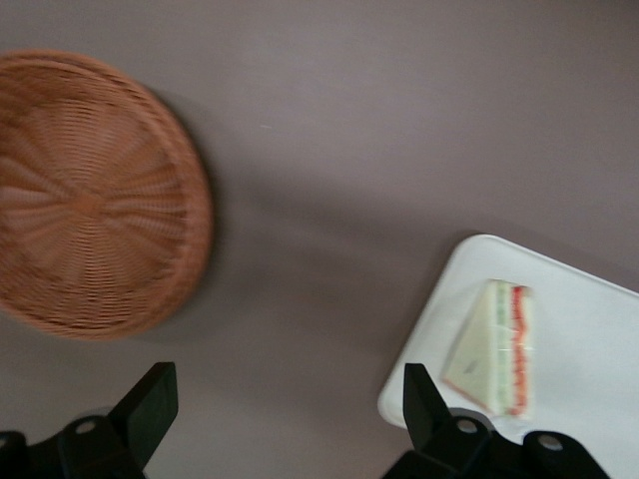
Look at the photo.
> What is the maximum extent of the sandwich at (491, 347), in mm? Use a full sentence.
The overall length of the sandwich at (491, 347) works out to 139 mm.
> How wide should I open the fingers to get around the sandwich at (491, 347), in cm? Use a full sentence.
For the sandwich at (491, 347), the width is 8.6 cm.
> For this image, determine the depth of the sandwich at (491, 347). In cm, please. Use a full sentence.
In camera coordinates, the sandwich at (491, 347) has a depth of 40.2 cm.
